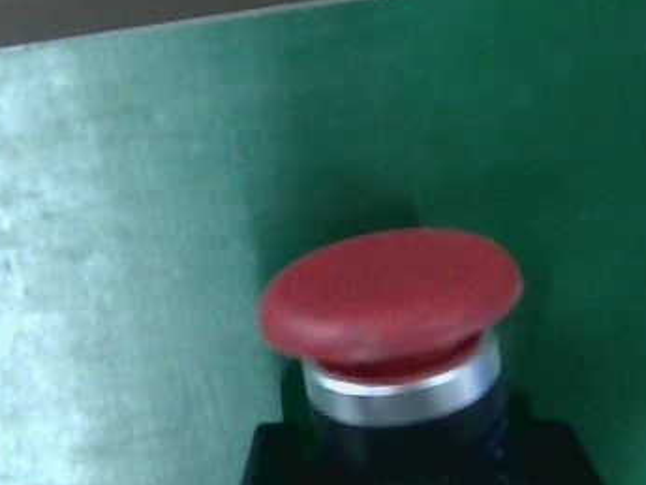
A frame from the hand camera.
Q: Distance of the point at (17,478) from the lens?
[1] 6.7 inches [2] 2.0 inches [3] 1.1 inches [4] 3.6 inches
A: 1
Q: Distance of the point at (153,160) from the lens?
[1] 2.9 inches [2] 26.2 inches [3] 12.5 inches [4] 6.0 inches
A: 4
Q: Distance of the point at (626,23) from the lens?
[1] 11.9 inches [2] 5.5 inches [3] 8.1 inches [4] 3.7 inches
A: 2
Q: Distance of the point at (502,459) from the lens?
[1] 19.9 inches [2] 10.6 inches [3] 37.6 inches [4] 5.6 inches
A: 4
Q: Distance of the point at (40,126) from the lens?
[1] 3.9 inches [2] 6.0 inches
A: 2
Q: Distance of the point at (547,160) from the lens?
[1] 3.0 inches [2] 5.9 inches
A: 2
